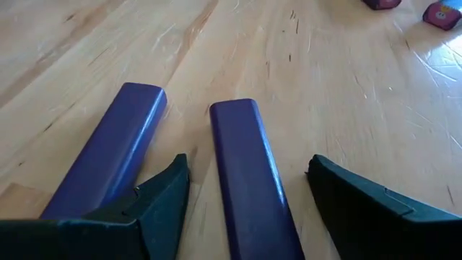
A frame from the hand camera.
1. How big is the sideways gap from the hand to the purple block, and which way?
0.4 cm to the left
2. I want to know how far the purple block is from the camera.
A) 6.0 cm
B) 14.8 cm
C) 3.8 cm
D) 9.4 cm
D
